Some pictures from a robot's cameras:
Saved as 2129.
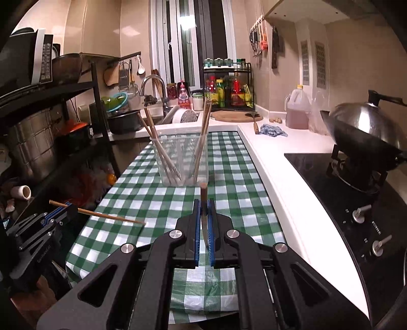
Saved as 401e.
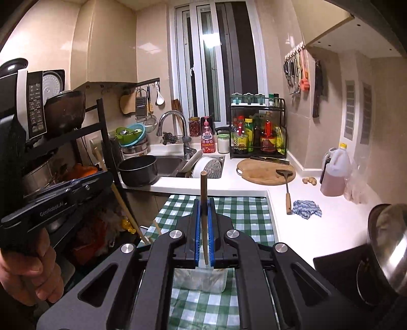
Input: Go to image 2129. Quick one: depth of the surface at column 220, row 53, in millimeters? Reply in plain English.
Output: I'd estimate 1153mm.
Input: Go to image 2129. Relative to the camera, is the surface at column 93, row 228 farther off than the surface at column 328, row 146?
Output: no
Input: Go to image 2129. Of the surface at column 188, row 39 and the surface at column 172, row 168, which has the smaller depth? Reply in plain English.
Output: The surface at column 172, row 168 is closest.
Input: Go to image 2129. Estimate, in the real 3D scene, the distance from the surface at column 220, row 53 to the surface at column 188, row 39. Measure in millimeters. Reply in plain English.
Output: Just about 339mm.
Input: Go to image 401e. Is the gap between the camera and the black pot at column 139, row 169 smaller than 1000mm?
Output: yes
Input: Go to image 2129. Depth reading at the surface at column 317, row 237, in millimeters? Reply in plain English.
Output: About 197mm from the camera.
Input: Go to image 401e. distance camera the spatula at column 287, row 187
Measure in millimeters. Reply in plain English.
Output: The spatula at column 287, row 187 sits about 659mm away.
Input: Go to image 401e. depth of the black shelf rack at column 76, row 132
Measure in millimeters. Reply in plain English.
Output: I'd estimate 510mm.
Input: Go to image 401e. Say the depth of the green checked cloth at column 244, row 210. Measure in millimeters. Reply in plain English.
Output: Maybe 640mm.
